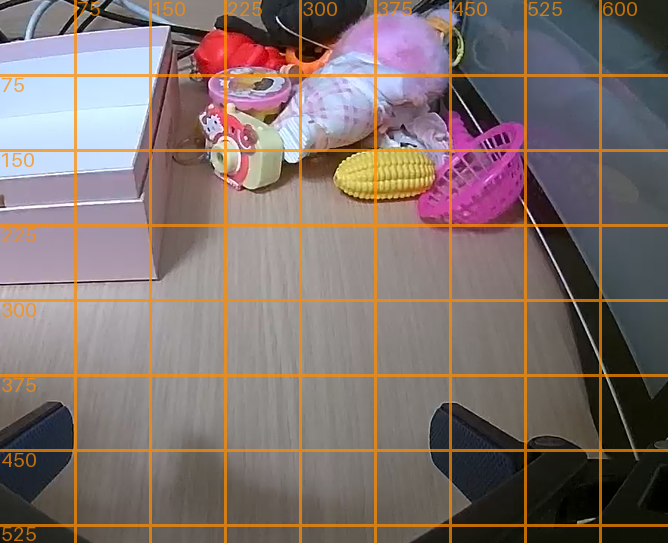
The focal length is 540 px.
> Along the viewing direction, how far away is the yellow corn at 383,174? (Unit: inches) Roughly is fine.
13
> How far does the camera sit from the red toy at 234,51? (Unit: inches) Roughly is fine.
16
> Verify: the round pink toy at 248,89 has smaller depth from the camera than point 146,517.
No
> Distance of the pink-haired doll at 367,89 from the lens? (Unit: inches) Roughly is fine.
13
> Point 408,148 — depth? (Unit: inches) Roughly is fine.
13
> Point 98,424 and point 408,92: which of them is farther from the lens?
point 408,92
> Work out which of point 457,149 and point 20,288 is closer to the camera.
point 20,288
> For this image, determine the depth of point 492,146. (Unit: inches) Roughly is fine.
13
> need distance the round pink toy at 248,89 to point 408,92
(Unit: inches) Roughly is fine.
4
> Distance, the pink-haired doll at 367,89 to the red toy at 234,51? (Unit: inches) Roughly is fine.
5
